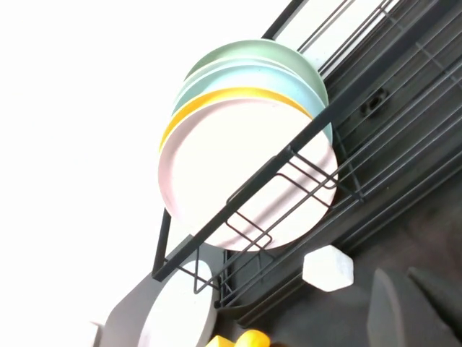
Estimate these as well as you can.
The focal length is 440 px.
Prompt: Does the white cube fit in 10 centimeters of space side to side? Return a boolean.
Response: true

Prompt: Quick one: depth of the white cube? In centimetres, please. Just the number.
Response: 41.7

